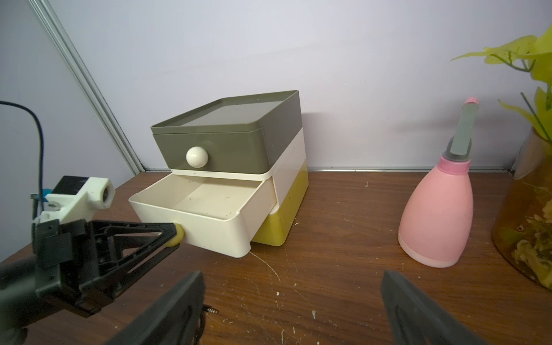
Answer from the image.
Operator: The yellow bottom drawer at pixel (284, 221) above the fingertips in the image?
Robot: Yes.
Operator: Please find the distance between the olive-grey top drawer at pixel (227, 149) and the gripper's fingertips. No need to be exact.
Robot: approx 21 cm
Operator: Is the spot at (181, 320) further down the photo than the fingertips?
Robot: Yes.
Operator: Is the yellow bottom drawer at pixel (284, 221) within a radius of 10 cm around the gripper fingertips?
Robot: No.
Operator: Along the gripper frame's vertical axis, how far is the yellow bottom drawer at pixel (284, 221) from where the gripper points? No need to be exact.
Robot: Down 14 cm.
